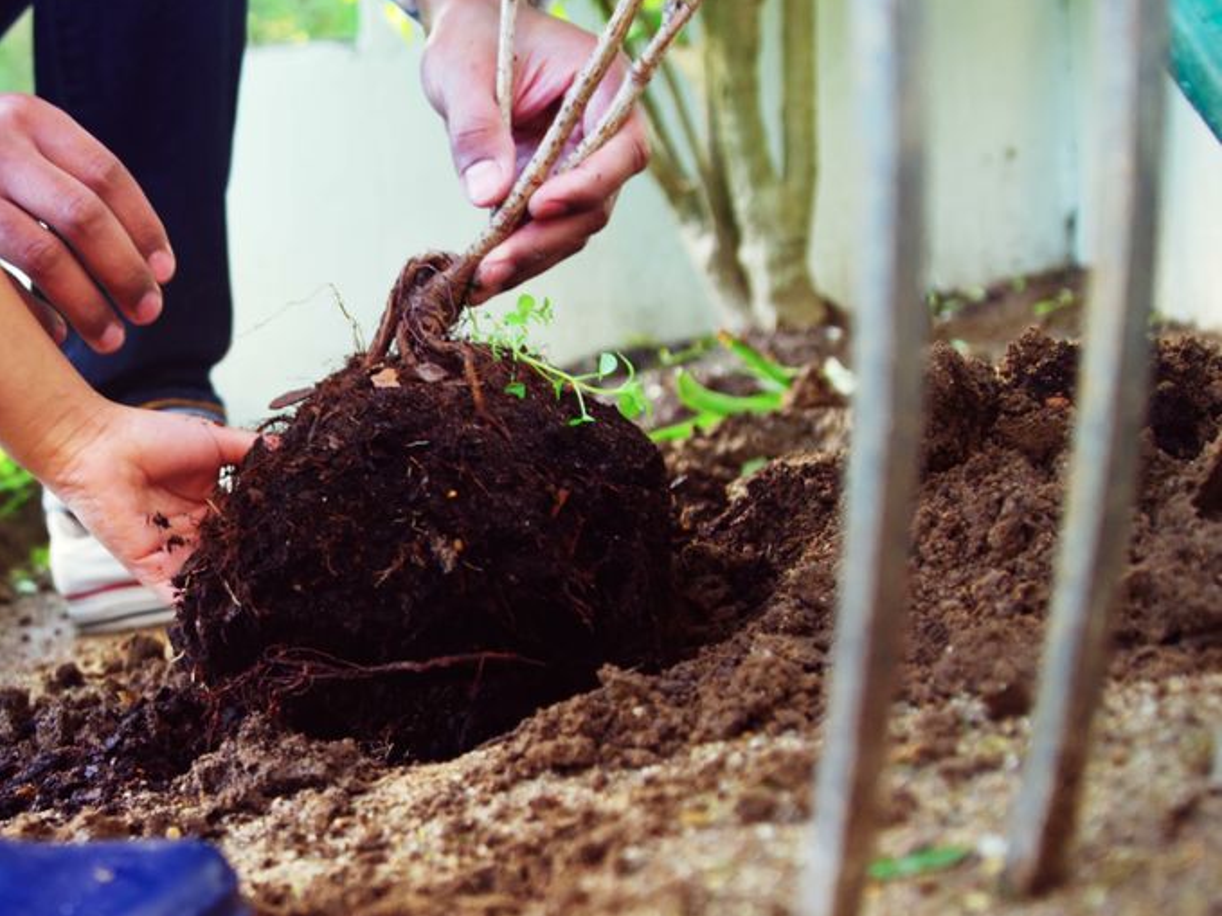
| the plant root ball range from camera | 43 in. |
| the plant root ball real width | 9 in. |
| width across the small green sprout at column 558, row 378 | 2 in. |
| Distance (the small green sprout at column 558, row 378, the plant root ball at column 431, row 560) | 5 in. |
